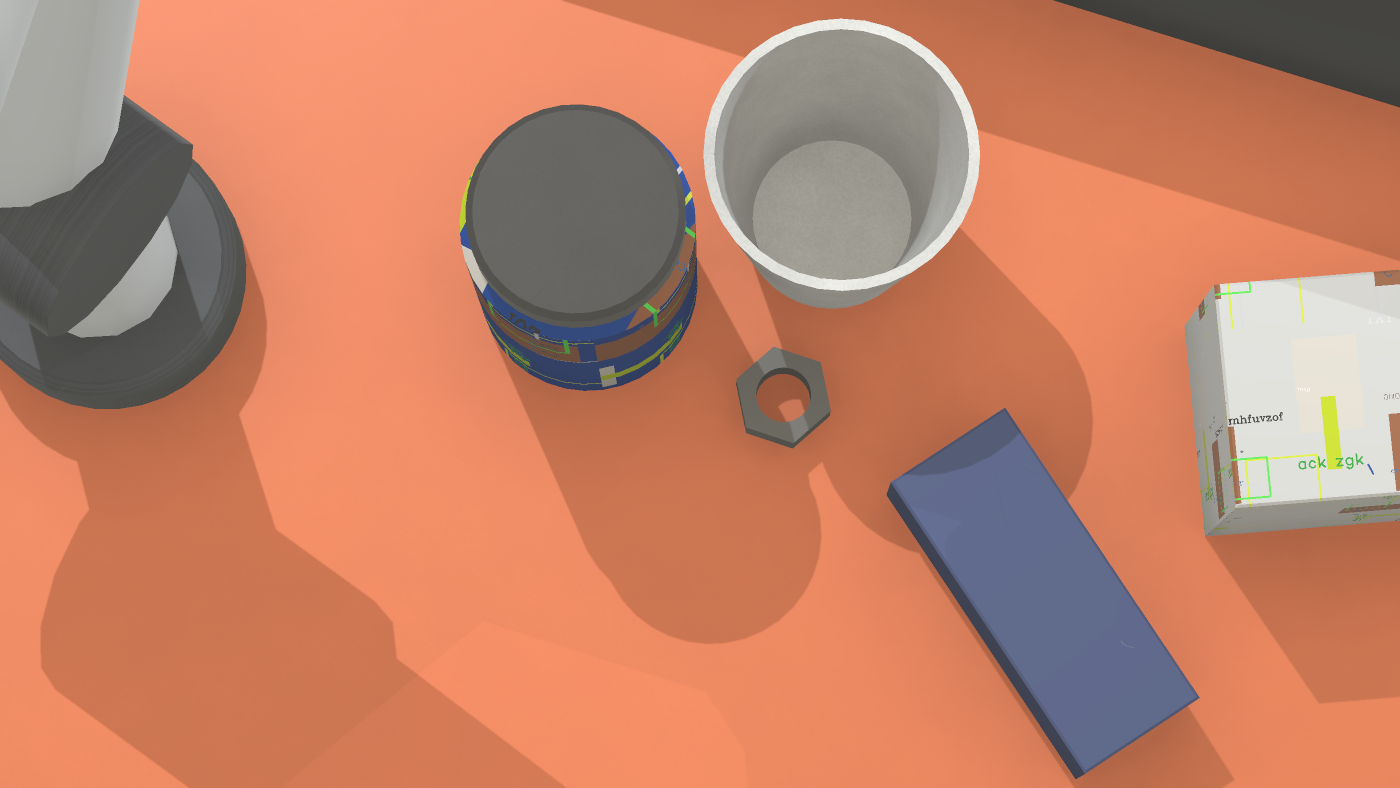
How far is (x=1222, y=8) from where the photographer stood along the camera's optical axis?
1.272m

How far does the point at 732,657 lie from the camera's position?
1.299 meters

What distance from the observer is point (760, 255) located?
3.961 ft

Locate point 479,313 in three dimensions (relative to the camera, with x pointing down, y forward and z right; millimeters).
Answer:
(-24, 1313, -66)

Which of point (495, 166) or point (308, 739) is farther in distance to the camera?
point (308, 739)

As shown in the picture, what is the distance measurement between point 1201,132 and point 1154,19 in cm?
3.8

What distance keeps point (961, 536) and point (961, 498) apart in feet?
0.036

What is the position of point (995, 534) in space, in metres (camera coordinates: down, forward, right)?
(0.041, 1.269, 0.086)

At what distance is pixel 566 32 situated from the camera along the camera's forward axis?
1.325 meters

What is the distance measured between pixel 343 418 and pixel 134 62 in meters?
0.127

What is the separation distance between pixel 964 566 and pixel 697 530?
86 millimetres

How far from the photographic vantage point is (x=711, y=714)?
4.255 feet

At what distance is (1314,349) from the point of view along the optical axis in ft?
4.037

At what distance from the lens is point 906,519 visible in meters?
1.294

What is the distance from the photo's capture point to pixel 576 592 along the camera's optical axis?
1302 millimetres

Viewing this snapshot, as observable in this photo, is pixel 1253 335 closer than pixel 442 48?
Yes
